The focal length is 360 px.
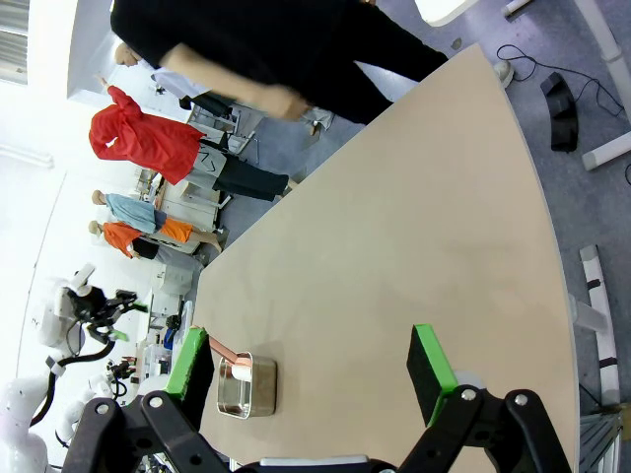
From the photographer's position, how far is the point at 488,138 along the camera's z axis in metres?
0.369

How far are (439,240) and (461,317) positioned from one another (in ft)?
0.320

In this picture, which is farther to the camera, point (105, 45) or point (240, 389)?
point (105, 45)

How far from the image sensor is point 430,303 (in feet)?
1.278

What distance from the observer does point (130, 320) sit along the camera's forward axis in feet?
14.070

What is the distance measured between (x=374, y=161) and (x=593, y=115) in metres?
1.019

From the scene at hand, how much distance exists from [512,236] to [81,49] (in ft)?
16.130

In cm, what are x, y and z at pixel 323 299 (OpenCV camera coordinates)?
(1.2, 9.2, 57.3)

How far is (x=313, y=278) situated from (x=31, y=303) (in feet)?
14.755

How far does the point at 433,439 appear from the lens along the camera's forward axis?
0.258 ft

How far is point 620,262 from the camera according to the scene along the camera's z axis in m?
0.799

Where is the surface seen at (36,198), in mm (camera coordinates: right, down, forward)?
(-3606, -562, 3574)

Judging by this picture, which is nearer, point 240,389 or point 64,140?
point 240,389

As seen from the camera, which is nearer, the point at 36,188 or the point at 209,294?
the point at 209,294

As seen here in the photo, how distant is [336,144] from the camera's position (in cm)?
246.2

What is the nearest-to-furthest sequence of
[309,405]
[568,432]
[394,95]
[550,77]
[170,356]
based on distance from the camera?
[568,432] → [309,405] → [550,77] → [394,95] → [170,356]

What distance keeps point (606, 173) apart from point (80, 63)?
5.172 meters

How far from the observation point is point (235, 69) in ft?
2.704

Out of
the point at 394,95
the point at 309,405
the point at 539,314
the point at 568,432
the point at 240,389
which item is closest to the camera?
the point at 568,432

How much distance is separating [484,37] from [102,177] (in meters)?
4.615

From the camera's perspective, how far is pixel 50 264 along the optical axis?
360.9 centimetres

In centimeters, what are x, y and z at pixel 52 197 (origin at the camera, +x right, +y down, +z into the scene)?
(-342.7, -57.9, 371.9)

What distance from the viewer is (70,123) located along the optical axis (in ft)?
12.662
